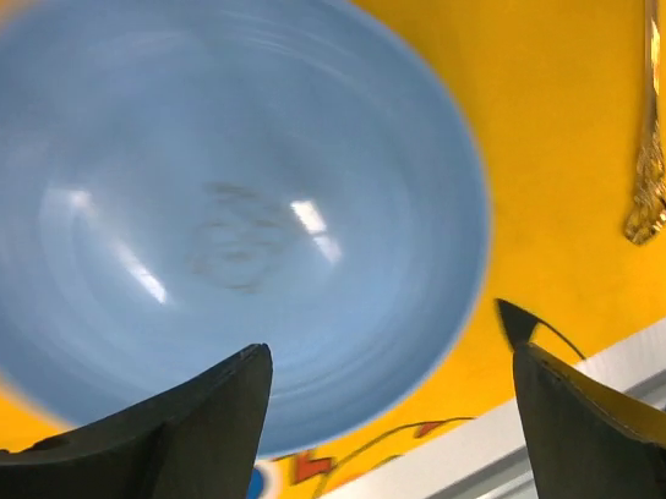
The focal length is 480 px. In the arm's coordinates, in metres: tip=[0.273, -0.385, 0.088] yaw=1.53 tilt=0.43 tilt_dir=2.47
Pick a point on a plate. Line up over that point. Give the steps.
Plate: pixel (234, 220)
Going straight down, the gripper lands at: (349, 259)
Gap right in the picture ≈ -0.045 m
Gap up in the picture ≈ 0.023 m
Picture right, in the arm's axes = (cos(yaw), sin(yaw)) = (cos(1.53), sin(1.53)) = (0.041, 0.999)
Picture up, in the arm's axes = (-sin(yaw), cos(yaw)) = (-0.999, 0.041)
Move = gap right × picture right + gap up × picture up = -0.045 × (0.041, 0.999) + 0.023 × (-0.999, 0.041) = (-0.025, -0.044) m
Goal = tip + move = (0.273, -0.385) + (-0.025, -0.044) = (0.248, -0.429) m
Distance to move = √((-0.025)² + (-0.044)²) = 0.051 m
Lined up already (within 0.02 m)? 0.051 ≥ 0.02, so no
